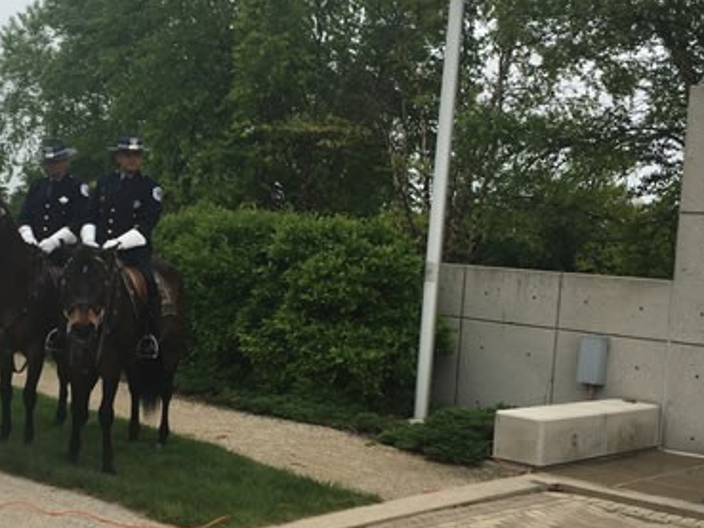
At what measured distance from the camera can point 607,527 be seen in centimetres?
849

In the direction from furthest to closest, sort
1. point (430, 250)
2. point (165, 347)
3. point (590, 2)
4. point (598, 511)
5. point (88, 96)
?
1. point (88, 96)
2. point (590, 2)
3. point (430, 250)
4. point (165, 347)
5. point (598, 511)

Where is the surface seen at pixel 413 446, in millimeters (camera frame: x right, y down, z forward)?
(624, 1892, 11346)

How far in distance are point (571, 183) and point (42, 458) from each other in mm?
12042

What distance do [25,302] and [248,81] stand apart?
53.4ft

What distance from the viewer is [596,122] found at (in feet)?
61.4

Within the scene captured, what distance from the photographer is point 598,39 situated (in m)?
17.6

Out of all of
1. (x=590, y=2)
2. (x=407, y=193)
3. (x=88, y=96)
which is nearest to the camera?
(x=590, y=2)

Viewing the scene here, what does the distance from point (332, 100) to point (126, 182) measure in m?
15.0

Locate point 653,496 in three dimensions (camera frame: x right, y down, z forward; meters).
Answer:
(2.54, 1.97, 9.46)

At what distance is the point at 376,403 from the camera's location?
45.1 ft

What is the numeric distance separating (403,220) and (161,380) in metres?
13.5

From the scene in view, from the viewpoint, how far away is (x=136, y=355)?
10040 mm

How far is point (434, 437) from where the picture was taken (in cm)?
1112

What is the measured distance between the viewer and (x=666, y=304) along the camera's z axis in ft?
40.8

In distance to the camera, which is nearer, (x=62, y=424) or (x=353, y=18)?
(x=62, y=424)

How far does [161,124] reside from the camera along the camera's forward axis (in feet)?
90.3

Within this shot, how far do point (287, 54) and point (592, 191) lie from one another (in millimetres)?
8435

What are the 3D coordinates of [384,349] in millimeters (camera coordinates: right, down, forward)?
(390, 1054, 13475)

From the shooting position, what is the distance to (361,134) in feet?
77.8

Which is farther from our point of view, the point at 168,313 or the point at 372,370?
the point at 372,370

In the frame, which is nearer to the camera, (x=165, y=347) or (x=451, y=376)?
(x=165, y=347)

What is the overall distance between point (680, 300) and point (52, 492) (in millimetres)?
7275
